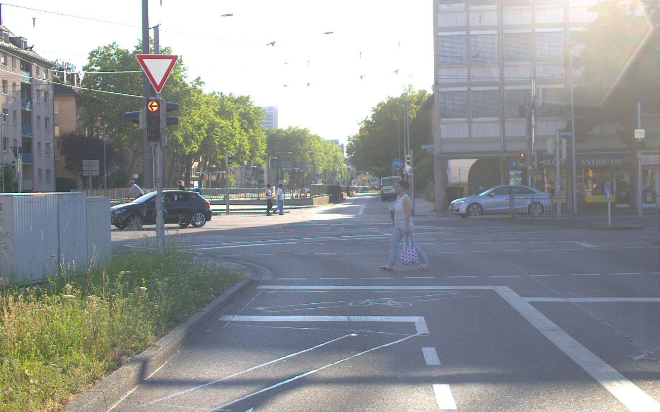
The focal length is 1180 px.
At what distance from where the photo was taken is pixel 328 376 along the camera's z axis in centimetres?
954

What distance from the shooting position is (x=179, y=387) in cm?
895

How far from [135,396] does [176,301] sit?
4208 mm

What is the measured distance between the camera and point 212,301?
44.9 feet

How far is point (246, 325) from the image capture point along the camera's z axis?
42.1 feet

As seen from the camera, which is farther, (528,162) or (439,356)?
(528,162)

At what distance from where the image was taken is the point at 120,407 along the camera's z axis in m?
7.99

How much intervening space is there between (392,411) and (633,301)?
8265mm

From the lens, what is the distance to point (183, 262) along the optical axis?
15.9 metres

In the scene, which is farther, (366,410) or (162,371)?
(162,371)

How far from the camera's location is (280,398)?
335 inches

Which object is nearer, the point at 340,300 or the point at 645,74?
the point at 340,300

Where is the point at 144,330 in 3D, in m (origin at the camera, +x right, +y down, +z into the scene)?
(-1.67, 1.16, 10.74)

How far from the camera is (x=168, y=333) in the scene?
36.6ft

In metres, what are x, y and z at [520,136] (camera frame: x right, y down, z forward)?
(10.68, -3.59, 65.21)

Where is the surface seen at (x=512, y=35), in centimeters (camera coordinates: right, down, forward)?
(1020, -914, 6514)

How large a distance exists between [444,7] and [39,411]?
60280 millimetres

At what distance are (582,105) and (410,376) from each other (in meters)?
52.3

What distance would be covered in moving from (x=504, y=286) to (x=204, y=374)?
892 cm

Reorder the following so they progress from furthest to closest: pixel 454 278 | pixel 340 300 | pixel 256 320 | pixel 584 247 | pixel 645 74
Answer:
1. pixel 645 74
2. pixel 584 247
3. pixel 454 278
4. pixel 340 300
5. pixel 256 320

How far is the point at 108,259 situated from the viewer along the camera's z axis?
632 inches

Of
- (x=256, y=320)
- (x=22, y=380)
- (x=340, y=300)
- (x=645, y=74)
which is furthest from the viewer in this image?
(x=645, y=74)

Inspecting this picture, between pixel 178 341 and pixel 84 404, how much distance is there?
116 inches
